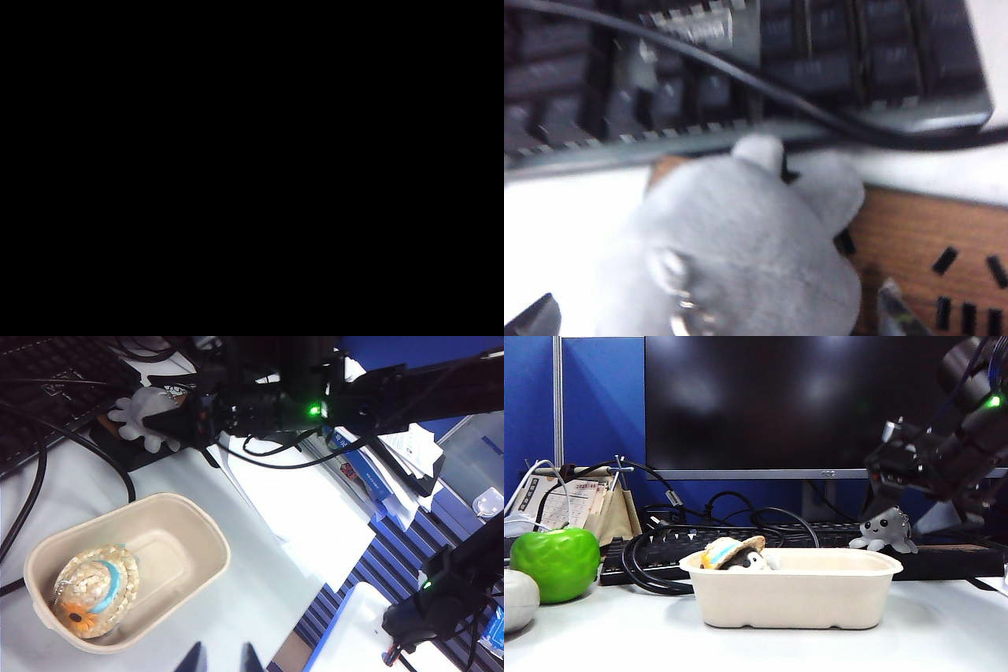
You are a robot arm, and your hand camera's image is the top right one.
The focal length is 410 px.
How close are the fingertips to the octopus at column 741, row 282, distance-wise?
0.021 m
